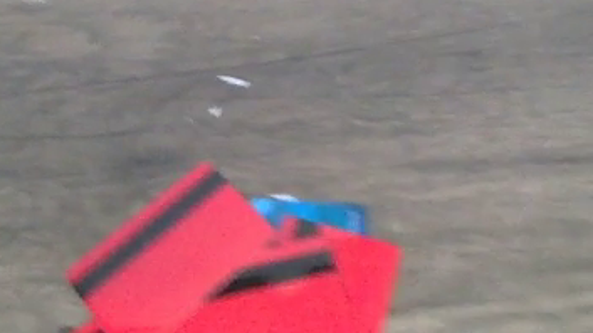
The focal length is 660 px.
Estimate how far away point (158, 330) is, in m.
0.284
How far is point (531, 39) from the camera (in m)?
0.332
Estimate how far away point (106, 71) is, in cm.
35.6
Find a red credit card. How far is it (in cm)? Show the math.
Pixel: (157, 268)
Opposite edges: (97, 322), (241, 195)
Span in the image = √((241 − 97)² + (322 − 195)²) = 192 px
True span ≈ 8.6 cm
Distance = focal length × true span / span in the image = 660 × 8.6 / 192 = 29.6 cm
